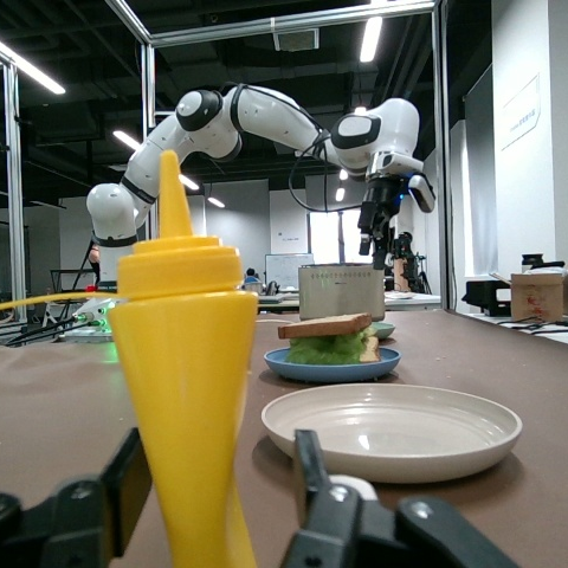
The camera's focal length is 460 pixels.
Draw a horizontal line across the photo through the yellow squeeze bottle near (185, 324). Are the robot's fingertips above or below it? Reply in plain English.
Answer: The robot's fingertips appear below the yellow squeeze bottle near (185, 324) in the photo.
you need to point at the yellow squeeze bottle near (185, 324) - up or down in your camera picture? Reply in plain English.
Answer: In the picture, up.
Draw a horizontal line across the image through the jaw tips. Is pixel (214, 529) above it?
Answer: No.
